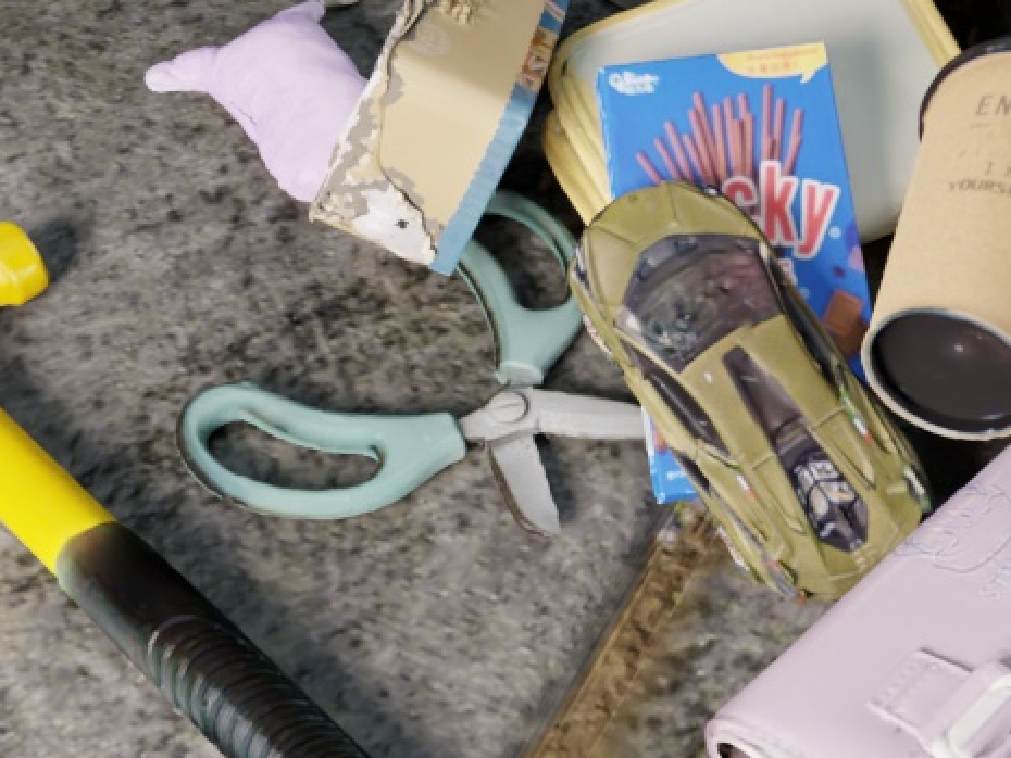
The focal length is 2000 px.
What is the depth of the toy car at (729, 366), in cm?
67.1
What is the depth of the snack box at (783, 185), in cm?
71.4
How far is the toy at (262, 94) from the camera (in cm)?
80.3
